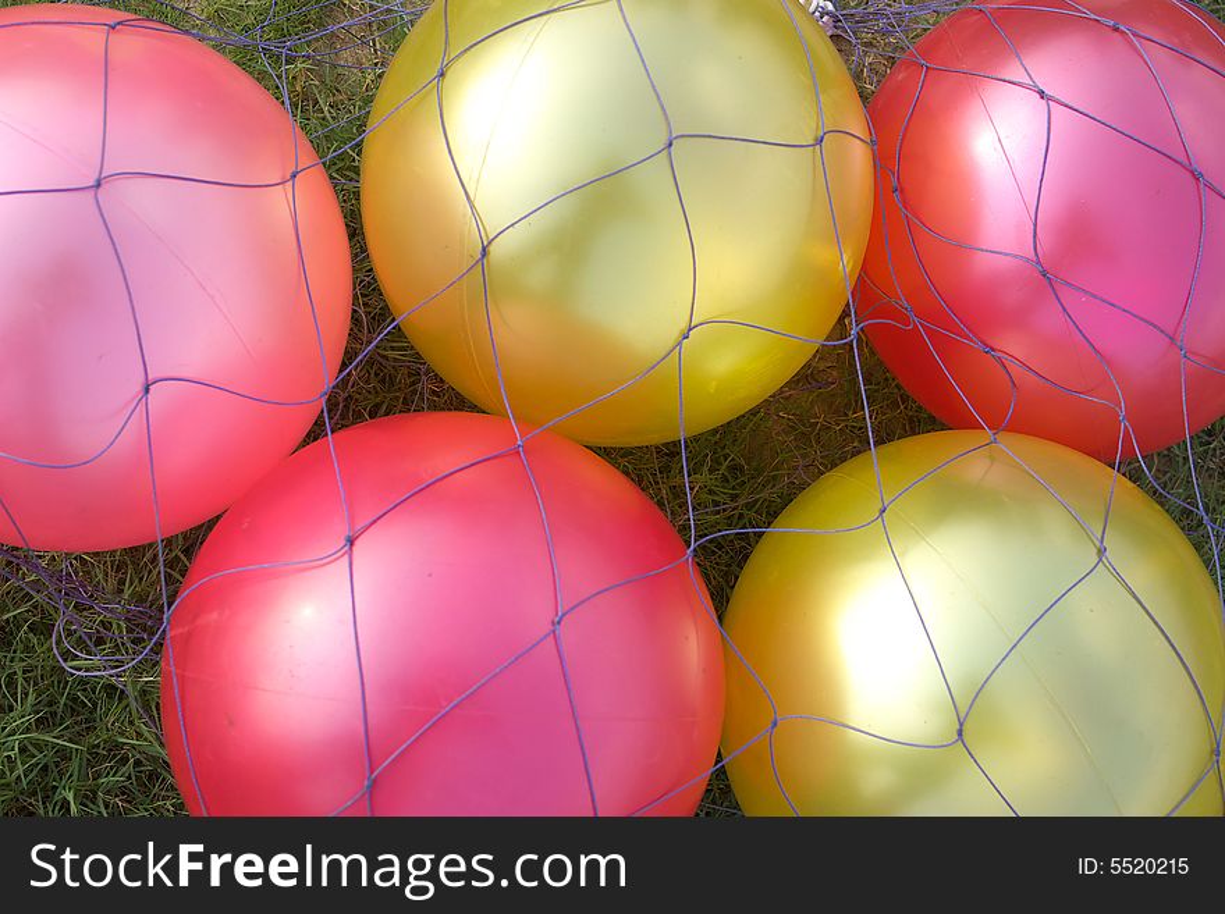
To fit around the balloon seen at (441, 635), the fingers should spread 22.0 centimetres.
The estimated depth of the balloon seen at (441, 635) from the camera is 65.3 centimetres.
